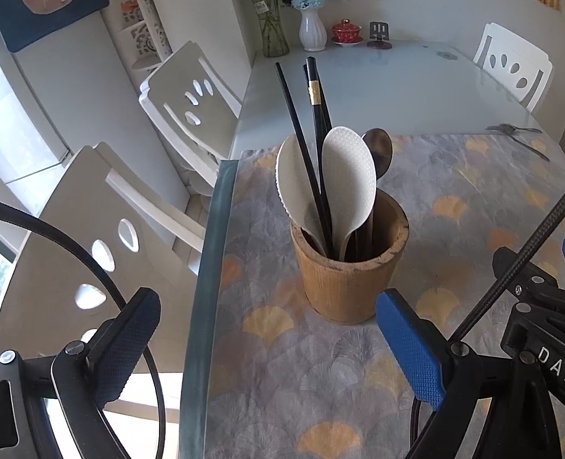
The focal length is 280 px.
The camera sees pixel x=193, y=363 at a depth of 27.5 cm.
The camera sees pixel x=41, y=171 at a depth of 65.8 cm.
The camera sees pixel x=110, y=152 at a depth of 36.1 cm.
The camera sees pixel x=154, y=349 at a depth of 36.9 cm.
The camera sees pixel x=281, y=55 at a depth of 81.7 cm.
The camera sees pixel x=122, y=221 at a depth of 37.7 cm.
